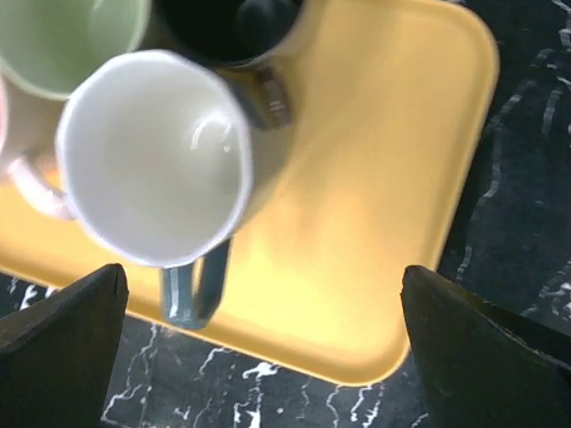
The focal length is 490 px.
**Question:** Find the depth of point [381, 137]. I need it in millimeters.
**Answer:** about 277 millimeters

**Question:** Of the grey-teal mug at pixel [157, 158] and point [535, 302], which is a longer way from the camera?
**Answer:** point [535, 302]

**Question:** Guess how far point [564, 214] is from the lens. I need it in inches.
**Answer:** about 10.6 inches

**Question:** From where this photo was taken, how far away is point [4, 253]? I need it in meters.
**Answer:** about 0.336 meters

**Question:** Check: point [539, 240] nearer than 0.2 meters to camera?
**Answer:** no

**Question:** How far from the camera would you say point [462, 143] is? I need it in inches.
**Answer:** about 10.5 inches

